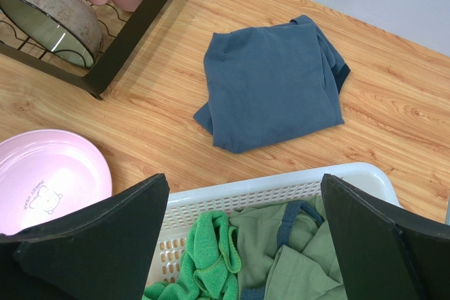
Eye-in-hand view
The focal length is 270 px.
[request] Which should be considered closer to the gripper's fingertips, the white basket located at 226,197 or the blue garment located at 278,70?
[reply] the white basket
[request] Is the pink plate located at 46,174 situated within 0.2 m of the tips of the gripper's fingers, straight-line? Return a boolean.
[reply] false
